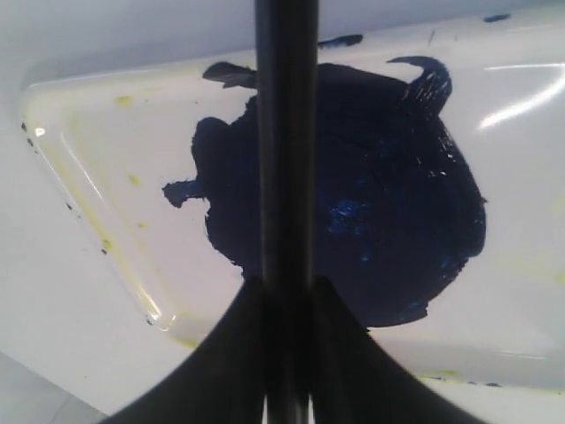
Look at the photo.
Which is the more faraway one, the spot at pixel (414,74) or the spot at pixel (493,230)?
A: the spot at pixel (414,74) B: the spot at pixel (493,230)
B
Between the spot at pixel (368,273) and the spot at pixel (522,114), which is at greater depth?
A: the spot at pixel (522,114) B: the spot at pixel (368,273)
B
Check whether the distance from the camera to the spot at pixel (143,227) is below 60 cm.
A: No B: Yes
B
how far is it the spot at pixel (105,175) to the spot at pixel (368,273)
A: 24.8 cm B: 14.2 cm
B
ok so the spot at pixel (105,175) and the spot at pixel (364,375), which one is further away from the camera in this shot
A: the spot at pixel (364,375) B: the spot at pixel (105,175)
B
